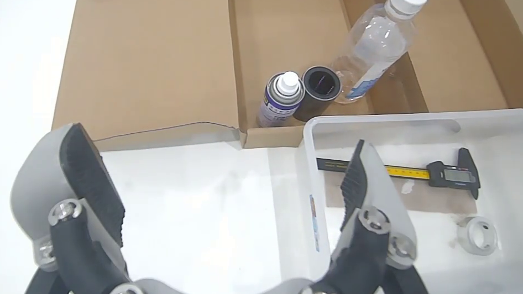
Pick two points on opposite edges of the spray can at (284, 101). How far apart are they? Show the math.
Real size ≈ 4.0 cm
Endpoints: (264, 95), (298, 105)
Size in pixels = √((298 − 264)² + (105 − 95)²) = 35 px
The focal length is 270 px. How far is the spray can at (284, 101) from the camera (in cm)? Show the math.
Depth = focal length × real size / size in pixels = 270 × 4.0 / 35 = 30.9 cm
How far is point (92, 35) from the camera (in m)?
0.427
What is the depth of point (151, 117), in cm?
34.6
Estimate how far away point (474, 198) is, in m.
0.343
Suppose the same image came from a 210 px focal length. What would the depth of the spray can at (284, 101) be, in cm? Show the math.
Depth = focal length × real size / size in pixels = 210 × 4.0 / 35 = 24.0 cm
